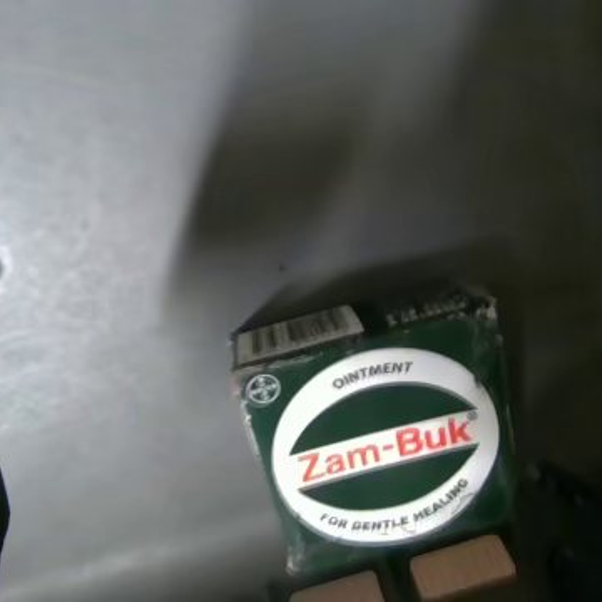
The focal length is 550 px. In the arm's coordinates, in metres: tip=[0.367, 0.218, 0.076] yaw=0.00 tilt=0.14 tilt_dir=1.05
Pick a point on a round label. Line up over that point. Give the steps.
Round label: pixel (383, 448)
Going straight down, the gripper lands at: (242, 402)
Error right in the picture ≈ 0.034 m
Error up in the picture ≈ -0.014 m
Picture right, in the arm's axes = (cos(yaw), sin(yaw)) = (cos(0.00), sin(0.00)) = (1.000, 0.000)
Picture up, in the arm's axes = (-sin(yaw), cos(yaw)) = (0.000, 1.000)
Move = error right · picture right + error up · picture up = 0.034 · (1.000, 0.000) + (-0.014) · (0.000, 1.000) = (0.034, -0.014) m
Goal = tip + move = (0.367, 0.218) + (0.034, -0.014) = (0.401, 0.204) m
Distance to move = √(0.034² + (-0.014)²) = 0.037 m
Lined up already (within 0.02 m)? 0.037 ≥ 0.02, so no
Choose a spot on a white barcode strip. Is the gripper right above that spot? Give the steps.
White barcode strip: pixel (313, 328)
Going straight down, the gripper lands at: (242, 402)
Error right in the picture ≈ 0.018 m
Error up in the picture ≈ 0.014 m
Picture right, in the arm's axes = (cos(yaw), sin(yaw)) = (cos(0.00), sin(0.00)) = (1.000, 0.000)
Picture up, in the arm's axes = (-sin(yaw), cos(yaw)) = (0.000, 1.000)
Move = error right · picture right + error up · picture up = 0.018 · (1.000, 0.000) + 0.014 · (0.000, 1.000) = (0.018, 0.014) m
Goal = tip + move = (0.367, 0.218) + (0.018, 0.014) = (0.385, 0.232) m
Distance to move = √(0.018² + 0.014²) = 0.023 m
Lined up (within 0.02 m)? 0.023 ≥ 0.02, so no
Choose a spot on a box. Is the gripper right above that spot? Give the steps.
Box: pixel (373, 392)
Going straight down, the gripper lands at: (242, 402)
Error right in the picture ≈ 0.030 m
Error up in the picture ≈ 0.002 m
Picture right, in the arm's axes = (cos(yaw), sin(yaw)) = (cos(0.00), sin(0.00)) = (1.000, 0.000)
Picture up, in the arm's axes = (-sin(yaw), cos(yaw)) = (0.000, 1.000)
Move = error right · picture right + error up · picture up = 0.030 · (1.000, 0.000) + 0.002 · (0.000, 1.000) = (0.030, 0.002) m
Goal = tip + move = (0.367, 0.218) + (0.030, 0.002) = (0.397, 0.220) m
Distance to move = √(0.030² + 0.002²) = 0.030 m
Lined up (within 0.02 m)? 0.030 ≥ 0.02, so no
